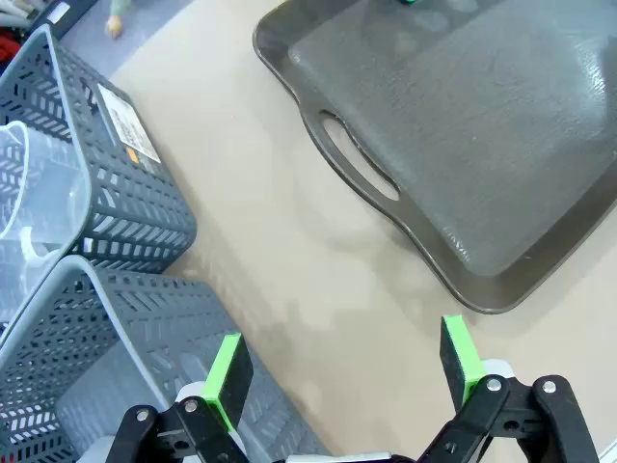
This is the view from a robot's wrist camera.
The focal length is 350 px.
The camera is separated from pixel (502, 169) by 22 cm.
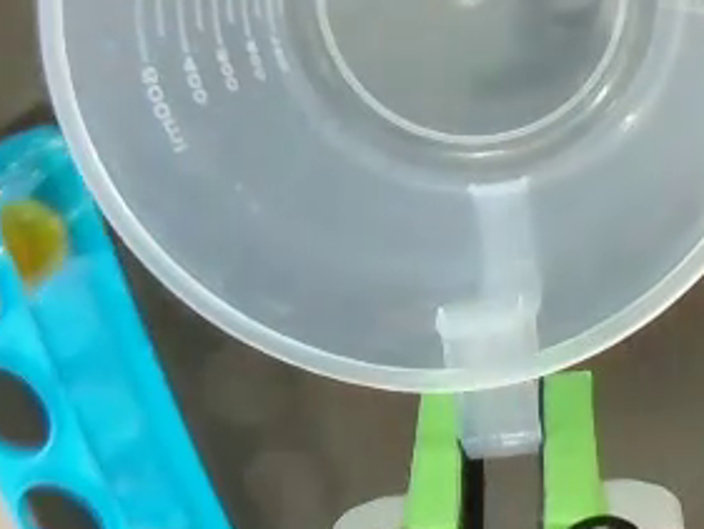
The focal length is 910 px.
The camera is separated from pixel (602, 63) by 21 cm.
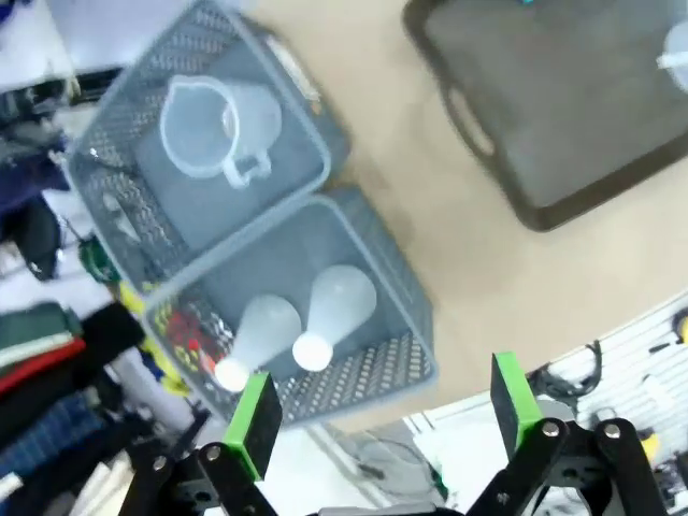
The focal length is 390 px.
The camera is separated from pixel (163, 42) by 32 cm.
